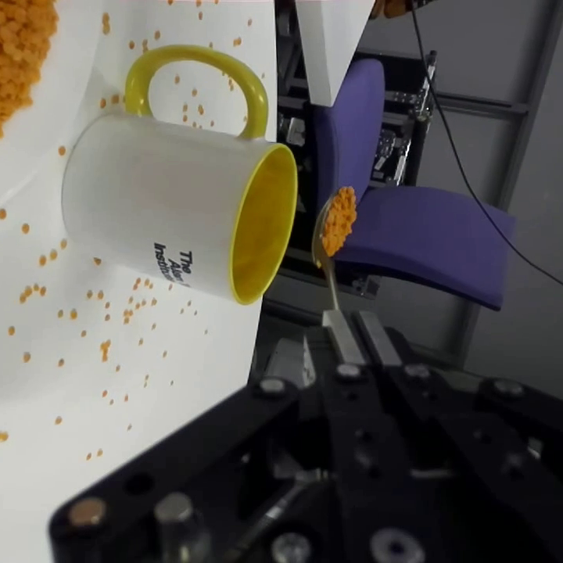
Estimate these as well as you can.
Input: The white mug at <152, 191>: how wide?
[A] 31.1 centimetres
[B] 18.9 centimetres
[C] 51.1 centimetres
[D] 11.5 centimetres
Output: [D] 11.5 centimetres
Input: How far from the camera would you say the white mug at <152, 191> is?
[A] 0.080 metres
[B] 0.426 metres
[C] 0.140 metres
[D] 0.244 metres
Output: [D] 0.244 metres
